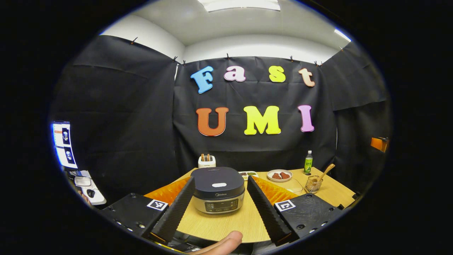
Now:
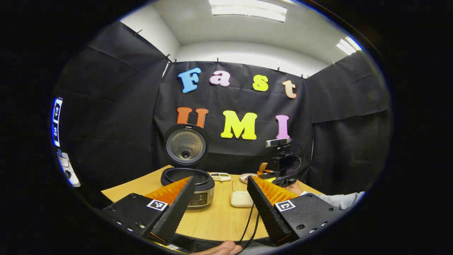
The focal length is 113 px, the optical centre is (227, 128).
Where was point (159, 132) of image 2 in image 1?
[181, 137]
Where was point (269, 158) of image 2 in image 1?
[295, 152]
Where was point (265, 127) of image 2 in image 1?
[288, 119]
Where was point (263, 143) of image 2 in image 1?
[288, 136]
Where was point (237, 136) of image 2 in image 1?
[261, 131]
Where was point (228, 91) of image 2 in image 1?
[245, 86]
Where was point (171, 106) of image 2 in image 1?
[190, 108]
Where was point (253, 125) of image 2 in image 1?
[276, 119]
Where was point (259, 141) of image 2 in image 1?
[284, 135]
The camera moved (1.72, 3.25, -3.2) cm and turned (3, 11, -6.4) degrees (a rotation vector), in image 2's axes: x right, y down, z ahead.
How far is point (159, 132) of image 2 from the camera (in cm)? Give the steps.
Match in image 1: (181, 137)
Lens distortion: too large to triangulate
Depth by eye ≈ 100.8 cm
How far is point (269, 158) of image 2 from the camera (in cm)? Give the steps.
Match in image 1: (295, 152)
Lens distortion: too large to triangulate
Depth by eye ≈ 104.9 cm
